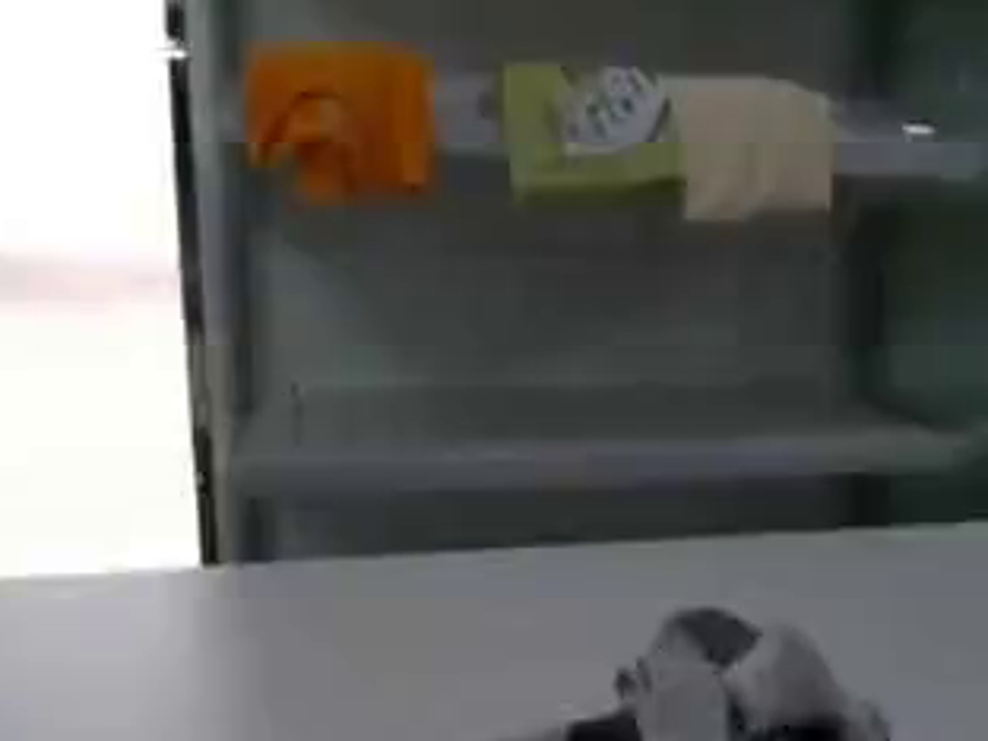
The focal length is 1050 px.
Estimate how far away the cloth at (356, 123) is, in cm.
102.7
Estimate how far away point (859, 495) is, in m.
1.688
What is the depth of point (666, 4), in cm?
149.9
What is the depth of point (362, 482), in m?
1.129
